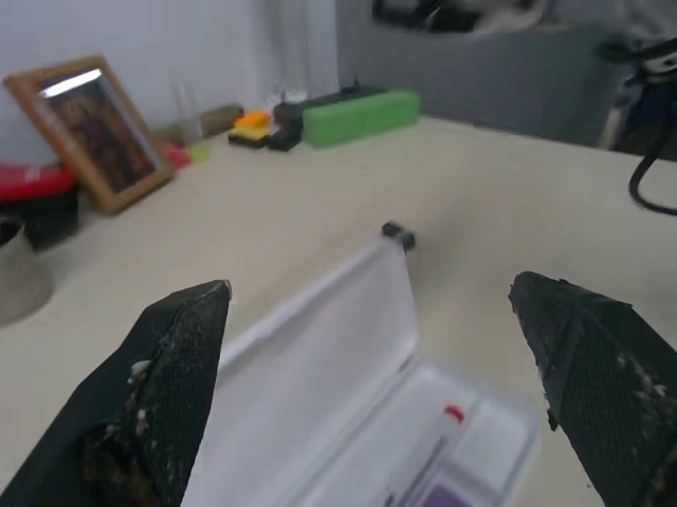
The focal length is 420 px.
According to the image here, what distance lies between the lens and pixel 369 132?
70.6cm

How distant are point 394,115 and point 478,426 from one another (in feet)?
1.91

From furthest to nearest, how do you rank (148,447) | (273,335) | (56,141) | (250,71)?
(250,71) > (56,141) > (273,335) > (148,447)

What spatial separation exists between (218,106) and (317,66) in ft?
0.93

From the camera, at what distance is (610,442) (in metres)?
0.07

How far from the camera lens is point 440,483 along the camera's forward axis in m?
0.23

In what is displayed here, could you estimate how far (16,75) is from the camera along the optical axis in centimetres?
43.9

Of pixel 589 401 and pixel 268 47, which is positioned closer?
pixel 589 401

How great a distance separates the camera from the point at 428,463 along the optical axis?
23.8 centimetres

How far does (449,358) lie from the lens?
29.8 centimetres

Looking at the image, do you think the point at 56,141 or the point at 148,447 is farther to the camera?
the point at 56,141

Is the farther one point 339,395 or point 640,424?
point 339,395

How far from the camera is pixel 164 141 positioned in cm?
65.5

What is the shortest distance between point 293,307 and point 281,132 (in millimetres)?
522

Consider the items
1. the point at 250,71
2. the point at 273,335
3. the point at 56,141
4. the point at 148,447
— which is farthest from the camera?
the point at 250,71

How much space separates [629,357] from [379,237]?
1.222 ft

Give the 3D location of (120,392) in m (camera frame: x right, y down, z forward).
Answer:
(-0.031, 0.019, 0.059)

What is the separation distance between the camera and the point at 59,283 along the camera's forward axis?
16.24 inches

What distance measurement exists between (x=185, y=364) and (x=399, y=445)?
0.681 ft

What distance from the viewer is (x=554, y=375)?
3.31 inches

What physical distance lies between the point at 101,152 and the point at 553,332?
1.834 feet

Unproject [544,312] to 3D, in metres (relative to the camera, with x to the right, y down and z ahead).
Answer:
(0.044, 0.012, 0.088)

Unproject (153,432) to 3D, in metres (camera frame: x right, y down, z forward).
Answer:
(-0.027, 0.026, 0.062)
